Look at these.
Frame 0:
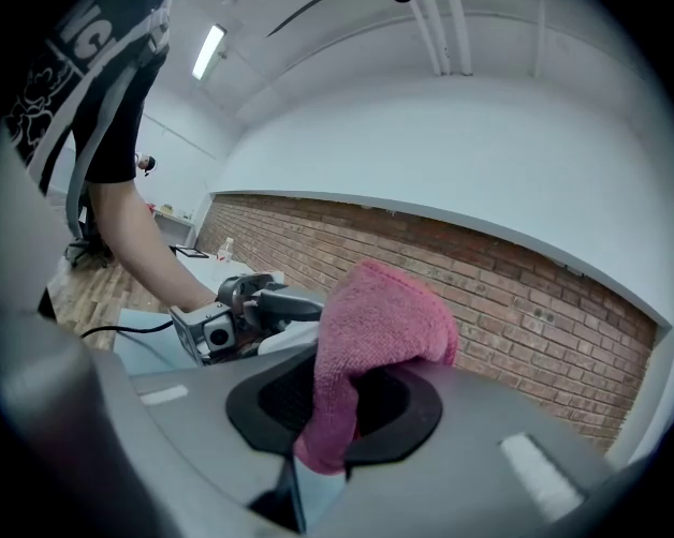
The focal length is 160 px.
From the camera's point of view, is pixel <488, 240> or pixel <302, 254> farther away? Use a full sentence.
Depth comparison of pixel <302, 254> and pixel <488, 240>: the farther is pixel <302, 254>.
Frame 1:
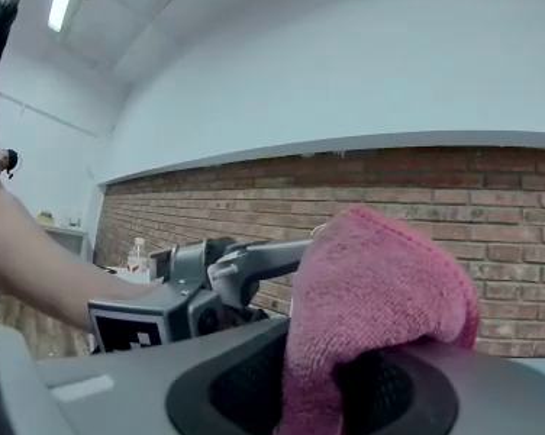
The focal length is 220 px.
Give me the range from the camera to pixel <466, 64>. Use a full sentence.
From where the picture was taken, pixel <466, 64> is about 46.0 centimeters away.
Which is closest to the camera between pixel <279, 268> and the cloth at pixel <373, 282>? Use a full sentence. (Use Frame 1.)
Out of pixel <279, 268> and the cloth at pixel <373, 282>, closest to the camera is the cloth at pixel <373, 282>.
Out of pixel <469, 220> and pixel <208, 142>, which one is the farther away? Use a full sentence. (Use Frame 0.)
Of pixel <469, 220> and pixel <208, 142>, the more remote from the camera is pixel <208, 142>.
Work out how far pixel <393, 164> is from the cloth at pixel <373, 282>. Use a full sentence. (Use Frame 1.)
Pixel <393, 164> and the cloth at pixel <373, 282> are 76.4 centimeters apart.
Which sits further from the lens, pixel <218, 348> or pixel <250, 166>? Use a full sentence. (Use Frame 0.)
Seen from the camera, of pixel <250, 166> and pixel <218, 348> the further one is pixel <250, 166>.
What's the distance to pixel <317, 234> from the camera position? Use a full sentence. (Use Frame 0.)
The image puts pixel <317, 234> at a depth of 104.3 centimeters.
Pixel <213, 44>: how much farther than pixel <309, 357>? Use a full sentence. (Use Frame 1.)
The depth offset of pixel <213, 44> relative to pixel <309, 357> is 161.1 centimeters.
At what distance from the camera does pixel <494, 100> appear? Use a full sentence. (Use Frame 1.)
Measured from the camera, pixel <494, 100> is 39.4 centimeters away.
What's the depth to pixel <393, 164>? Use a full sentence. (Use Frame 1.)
Pixel <393, 164> appears at a camera distance of 69.7 centimeters.
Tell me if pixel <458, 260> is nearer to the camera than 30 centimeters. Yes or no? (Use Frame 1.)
No.
